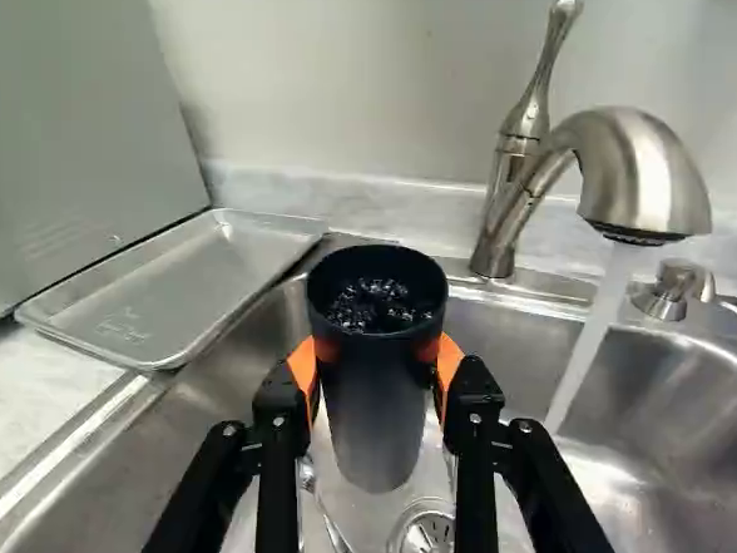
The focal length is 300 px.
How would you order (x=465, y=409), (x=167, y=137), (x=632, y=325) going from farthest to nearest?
(x=167, y=137), (x=632, y=325), (x=465, y=409)

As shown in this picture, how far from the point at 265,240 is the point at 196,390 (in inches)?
10.48

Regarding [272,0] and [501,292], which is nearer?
[501,292]

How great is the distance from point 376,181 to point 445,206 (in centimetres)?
11.2

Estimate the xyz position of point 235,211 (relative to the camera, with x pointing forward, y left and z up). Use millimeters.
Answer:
(547, 239, 115)

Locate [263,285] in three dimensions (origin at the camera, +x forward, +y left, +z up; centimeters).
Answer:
(35.7, 12.4, -1.1)

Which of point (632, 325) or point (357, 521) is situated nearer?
point (632, 325)

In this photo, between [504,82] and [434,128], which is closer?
[504,82]

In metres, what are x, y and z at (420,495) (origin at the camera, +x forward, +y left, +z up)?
(0.370, -0.067, -0.285)

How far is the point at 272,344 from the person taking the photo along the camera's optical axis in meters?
0.402

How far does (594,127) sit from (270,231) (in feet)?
1.523

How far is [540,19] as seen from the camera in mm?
335

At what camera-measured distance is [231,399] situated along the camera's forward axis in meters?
0.343

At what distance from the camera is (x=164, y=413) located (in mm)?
265

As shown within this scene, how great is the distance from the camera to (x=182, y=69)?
0.500 m

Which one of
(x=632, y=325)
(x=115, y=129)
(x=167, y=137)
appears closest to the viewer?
(x=632, y=325)

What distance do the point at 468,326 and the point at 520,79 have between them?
308 mm

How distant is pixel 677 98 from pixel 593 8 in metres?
0.137

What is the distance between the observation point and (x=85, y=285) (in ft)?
1.213

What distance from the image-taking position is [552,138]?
0.219 metres

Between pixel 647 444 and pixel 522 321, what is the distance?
219 millimetres

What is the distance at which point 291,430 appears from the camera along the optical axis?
11.9cm

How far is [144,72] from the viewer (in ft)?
1.335
